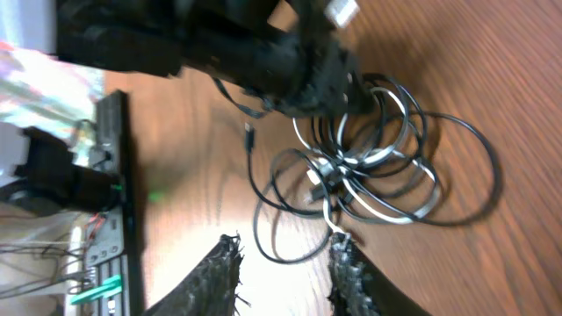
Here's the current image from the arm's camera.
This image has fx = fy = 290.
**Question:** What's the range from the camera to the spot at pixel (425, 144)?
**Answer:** 30.8 cm

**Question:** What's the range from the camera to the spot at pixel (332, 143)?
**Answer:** 33.9 cm

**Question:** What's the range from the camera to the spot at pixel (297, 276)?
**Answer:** 31.2 cm

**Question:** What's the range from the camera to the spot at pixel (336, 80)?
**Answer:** 26.3 cm

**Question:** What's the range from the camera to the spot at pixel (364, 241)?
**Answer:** 29.8 cm

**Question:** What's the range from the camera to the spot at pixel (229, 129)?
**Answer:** 41.5 cm

